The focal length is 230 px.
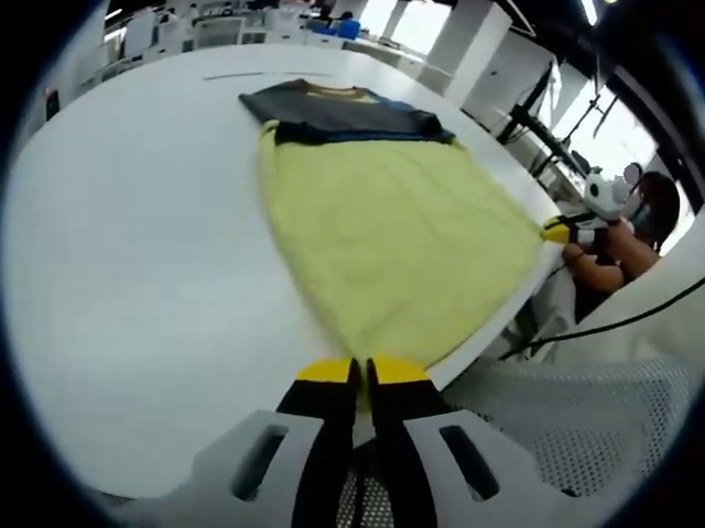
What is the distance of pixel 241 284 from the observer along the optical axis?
0.128 m

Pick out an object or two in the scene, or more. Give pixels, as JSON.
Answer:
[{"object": "white counter", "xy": [143, 275]}]

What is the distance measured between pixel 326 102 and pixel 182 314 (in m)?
0.325

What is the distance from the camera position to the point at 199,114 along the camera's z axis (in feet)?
0.671

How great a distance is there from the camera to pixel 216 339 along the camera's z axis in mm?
106

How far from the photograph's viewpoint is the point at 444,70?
9.458 ft

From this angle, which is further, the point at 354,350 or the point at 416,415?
the point at 354,350

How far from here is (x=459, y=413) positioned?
5.9cm

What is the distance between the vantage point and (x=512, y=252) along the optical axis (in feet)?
0.772

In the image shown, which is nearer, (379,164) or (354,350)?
(354,350)

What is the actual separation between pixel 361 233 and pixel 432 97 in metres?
0.662

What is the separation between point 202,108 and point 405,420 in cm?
38.2

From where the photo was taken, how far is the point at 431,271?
0.179 metres

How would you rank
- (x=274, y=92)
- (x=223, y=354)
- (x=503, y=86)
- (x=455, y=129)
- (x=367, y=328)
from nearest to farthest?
(x=223, y=354), (x=367, y=328), (x=274, y=92), (x=455, y=129), (x=503, y=86)

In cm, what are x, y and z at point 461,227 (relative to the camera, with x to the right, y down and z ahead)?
(10.1, -3.3, 22.4)

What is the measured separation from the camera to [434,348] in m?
0.147

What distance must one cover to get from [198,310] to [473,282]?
0.687 ft

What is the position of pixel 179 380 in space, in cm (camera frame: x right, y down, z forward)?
(-10.0, 6.6, 8.5)
